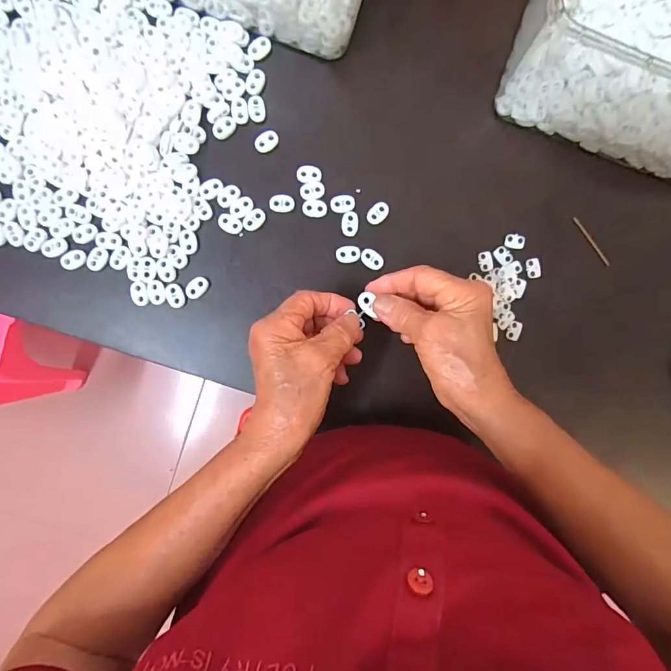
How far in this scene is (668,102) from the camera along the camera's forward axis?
348 millimetres

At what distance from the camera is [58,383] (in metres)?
1.05

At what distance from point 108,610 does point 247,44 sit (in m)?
0.45

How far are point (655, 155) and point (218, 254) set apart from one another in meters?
0.40

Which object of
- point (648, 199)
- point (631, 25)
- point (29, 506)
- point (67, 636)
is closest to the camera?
point (67, 636)

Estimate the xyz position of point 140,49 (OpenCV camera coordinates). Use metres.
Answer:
(-0.171, -0.250, 0.361)

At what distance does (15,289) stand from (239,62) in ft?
0.97

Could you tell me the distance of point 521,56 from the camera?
37.0 cm

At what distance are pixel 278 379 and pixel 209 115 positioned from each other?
26.4cm

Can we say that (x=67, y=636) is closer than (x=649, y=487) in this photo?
Yes

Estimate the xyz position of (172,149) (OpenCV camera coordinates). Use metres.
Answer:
(-0.147, -0.168, 0.373)

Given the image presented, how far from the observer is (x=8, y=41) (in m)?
0.36

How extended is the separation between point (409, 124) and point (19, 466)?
1517 millimetres

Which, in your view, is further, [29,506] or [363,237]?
[29,506]

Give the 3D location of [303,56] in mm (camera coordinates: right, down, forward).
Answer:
(-30, -257, 379)

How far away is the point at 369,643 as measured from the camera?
17.8cm

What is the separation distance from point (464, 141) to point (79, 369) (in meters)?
1.12

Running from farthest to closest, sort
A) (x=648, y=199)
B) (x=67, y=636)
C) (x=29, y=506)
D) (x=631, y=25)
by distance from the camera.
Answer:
(x=29, y=506) > (x=648, y=199) > (x=631, y=25) > (x=67, y=636)

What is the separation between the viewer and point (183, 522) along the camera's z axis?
0.867 feet

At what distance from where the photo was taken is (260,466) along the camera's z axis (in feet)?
0.86

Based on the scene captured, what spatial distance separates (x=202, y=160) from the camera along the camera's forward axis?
377 millimetres

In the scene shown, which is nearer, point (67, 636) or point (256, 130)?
point (67, 636)

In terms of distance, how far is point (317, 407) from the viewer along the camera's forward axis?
0.878ft
